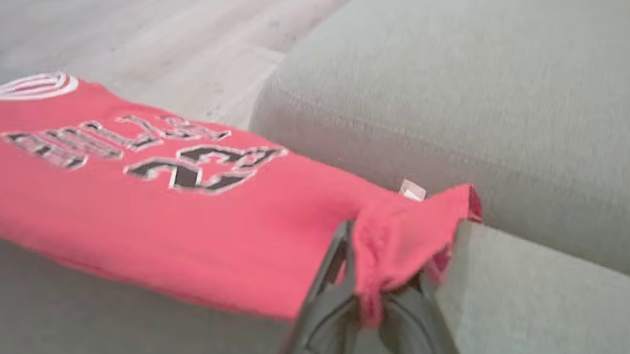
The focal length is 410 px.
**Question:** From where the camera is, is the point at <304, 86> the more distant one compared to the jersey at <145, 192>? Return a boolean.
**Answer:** True

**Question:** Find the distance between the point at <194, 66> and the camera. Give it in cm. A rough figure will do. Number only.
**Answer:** 111

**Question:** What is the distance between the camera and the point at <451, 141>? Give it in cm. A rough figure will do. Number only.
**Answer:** 38

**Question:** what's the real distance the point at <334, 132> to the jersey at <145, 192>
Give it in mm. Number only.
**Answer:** 218

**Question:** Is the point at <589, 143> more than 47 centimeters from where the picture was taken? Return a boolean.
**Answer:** False

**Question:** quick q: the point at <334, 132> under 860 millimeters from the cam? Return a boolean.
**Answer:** True

